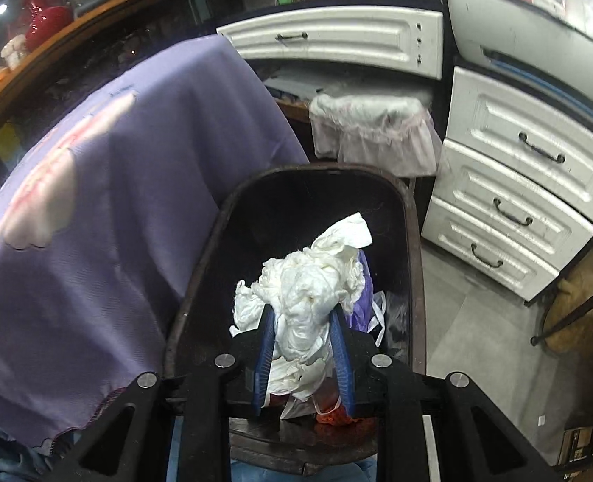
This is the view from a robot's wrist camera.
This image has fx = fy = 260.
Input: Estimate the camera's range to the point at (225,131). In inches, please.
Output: 10
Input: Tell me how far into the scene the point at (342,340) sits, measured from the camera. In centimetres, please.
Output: 9
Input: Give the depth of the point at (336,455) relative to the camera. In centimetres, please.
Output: 13
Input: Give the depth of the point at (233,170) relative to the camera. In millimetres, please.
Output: 293
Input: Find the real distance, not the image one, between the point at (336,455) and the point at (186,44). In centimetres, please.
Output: 63
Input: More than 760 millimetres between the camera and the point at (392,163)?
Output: nope
